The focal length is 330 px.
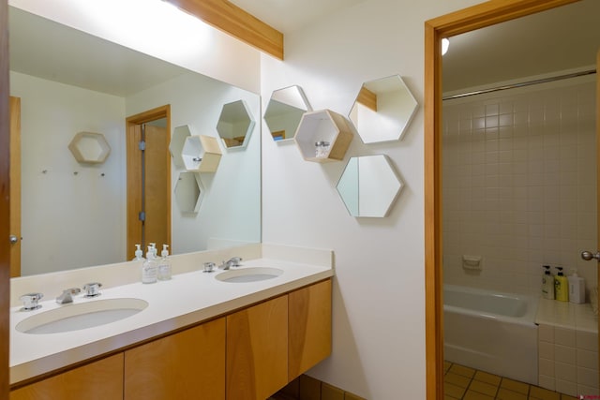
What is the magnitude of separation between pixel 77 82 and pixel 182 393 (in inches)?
52.3

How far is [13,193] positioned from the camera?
4.05 ft

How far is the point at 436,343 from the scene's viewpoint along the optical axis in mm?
1541

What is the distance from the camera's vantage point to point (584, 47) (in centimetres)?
222

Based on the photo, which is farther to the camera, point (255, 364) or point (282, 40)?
point (282, 40)

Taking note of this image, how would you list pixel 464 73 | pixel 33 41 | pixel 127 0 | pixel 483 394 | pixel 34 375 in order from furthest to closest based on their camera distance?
1. pixel 464 73
2. pixel 483 394
3. pixel 127 0
4. pixel 33 41
5. pixel 34 375

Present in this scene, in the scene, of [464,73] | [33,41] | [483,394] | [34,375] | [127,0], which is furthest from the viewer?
[464,73]

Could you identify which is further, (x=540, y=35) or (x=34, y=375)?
(x=540, y=35)

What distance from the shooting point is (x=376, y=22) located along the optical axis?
5.64 ft

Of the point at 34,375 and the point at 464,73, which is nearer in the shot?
the point at 34,375

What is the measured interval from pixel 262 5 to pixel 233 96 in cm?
54

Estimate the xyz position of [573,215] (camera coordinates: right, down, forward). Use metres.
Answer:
(2.14, 0.12, 2.58)

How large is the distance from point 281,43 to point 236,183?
3.06ft

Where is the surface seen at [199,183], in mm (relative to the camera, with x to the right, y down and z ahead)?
(-598, -100, 1953)

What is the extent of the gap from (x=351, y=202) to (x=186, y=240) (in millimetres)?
943

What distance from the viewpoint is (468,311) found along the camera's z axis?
2455 millimetres

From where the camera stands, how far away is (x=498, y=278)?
9.52 ft

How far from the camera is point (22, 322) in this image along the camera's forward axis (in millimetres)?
1055

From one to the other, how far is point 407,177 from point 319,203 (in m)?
0.53

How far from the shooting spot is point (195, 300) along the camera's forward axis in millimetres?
1276

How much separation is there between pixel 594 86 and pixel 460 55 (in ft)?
3.59

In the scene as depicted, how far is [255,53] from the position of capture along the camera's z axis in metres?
2.19

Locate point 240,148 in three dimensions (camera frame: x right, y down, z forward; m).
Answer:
(-0.39, -0.34, 2.15)
